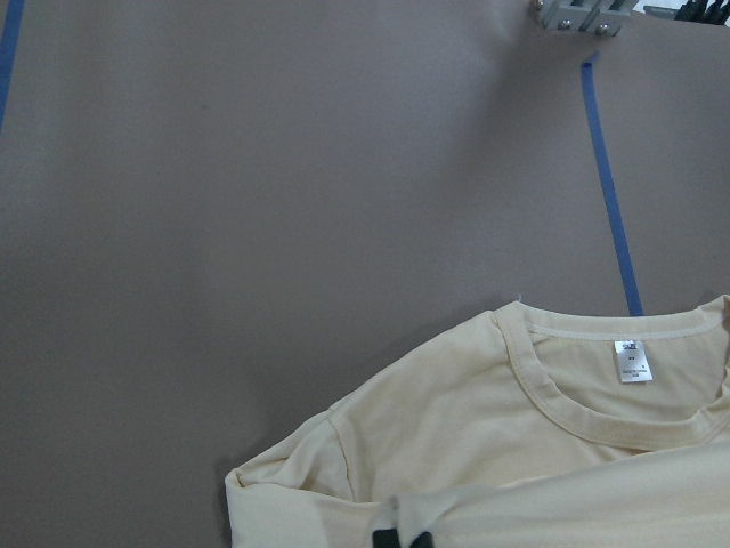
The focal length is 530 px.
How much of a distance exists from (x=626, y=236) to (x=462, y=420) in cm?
17.8

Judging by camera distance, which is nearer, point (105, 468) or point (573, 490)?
point (573, 490)

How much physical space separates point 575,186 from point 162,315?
0.283m

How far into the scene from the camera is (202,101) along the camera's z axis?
33.9cm

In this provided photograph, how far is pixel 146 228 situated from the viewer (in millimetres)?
306

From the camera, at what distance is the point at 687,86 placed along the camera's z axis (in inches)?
16.69

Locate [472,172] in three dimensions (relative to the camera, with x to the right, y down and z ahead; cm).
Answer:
(7.2, -7.0, 35.9)

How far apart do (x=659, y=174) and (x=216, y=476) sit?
36.2 cm

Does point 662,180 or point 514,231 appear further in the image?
point 662,180

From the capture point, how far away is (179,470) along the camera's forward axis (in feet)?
0.881

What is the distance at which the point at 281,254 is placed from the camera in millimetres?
316

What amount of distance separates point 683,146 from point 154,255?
385mm

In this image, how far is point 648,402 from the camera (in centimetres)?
32.6

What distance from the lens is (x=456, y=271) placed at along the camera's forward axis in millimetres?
333

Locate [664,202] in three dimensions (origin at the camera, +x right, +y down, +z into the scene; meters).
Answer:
(0.215, -0.054, 0.381)

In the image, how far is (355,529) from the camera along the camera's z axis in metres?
0.273

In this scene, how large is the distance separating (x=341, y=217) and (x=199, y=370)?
4.85 inches

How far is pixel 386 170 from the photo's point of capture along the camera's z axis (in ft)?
1.139

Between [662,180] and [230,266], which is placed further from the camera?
[662,180]

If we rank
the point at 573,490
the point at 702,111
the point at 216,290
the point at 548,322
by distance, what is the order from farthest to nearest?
the point at 702,111 → the point at 548,322 → the point at 216,290 → the point at 573,490

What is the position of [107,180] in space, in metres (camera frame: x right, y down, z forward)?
(-0.151, -0.056, 0.311)

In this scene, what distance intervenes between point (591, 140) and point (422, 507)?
303 mm

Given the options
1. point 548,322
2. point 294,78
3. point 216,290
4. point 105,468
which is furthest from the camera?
point 294,78
